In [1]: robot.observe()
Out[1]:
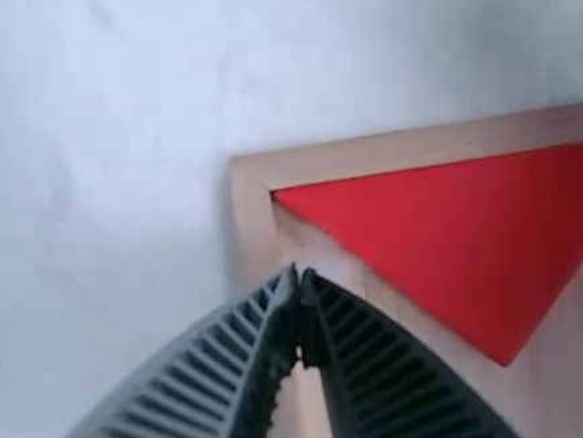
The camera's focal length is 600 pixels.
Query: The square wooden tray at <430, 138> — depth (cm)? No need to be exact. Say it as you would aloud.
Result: fifteen centimetres
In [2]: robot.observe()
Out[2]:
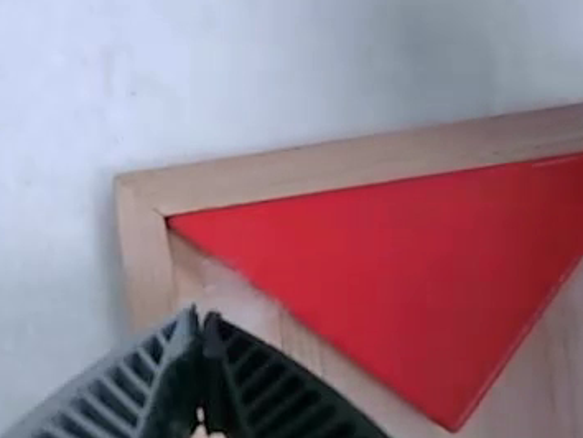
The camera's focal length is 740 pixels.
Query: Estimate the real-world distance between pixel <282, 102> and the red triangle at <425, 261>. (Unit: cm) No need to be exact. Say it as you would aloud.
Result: four centimetres
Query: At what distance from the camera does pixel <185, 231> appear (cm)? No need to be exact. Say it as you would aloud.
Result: fifteen centimetres
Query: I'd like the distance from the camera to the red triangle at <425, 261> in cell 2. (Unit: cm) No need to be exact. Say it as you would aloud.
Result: fifteen centimetres
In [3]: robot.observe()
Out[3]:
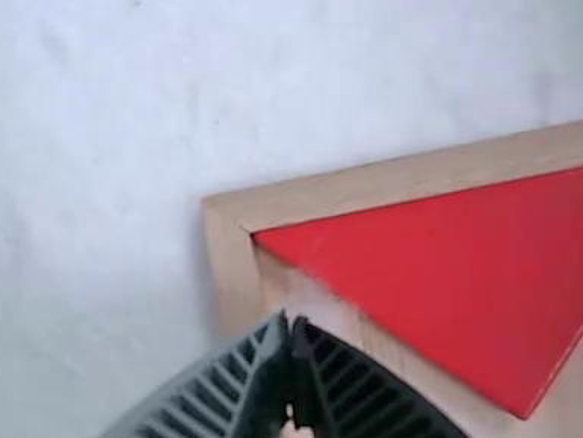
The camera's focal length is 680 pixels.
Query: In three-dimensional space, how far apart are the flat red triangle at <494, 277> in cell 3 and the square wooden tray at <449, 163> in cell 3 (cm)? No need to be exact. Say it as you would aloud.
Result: three centimetres
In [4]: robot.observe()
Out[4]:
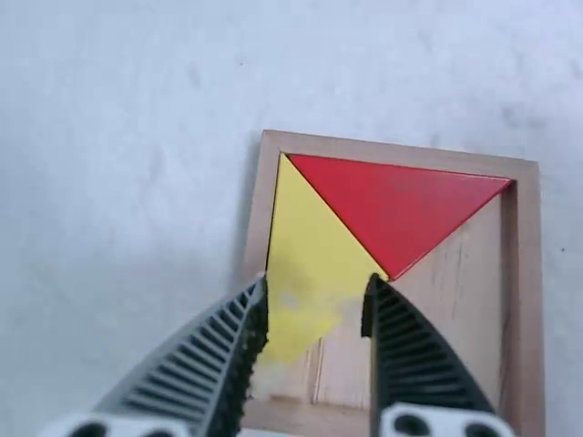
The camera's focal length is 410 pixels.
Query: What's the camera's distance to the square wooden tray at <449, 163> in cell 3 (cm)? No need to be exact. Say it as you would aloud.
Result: fifteen centimetres
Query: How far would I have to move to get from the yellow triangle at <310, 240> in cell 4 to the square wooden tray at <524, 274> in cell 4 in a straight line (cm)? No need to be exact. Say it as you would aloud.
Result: nine centimetres
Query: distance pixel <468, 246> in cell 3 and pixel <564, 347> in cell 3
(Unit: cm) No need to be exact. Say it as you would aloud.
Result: three centimetres
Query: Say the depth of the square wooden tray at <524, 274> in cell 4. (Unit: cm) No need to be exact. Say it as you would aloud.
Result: seventeen centimetres
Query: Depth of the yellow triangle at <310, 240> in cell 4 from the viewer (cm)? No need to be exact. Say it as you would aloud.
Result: seventeen centimetres
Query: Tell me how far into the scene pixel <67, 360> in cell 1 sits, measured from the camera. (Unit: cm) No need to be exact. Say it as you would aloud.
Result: sixteen centimetres
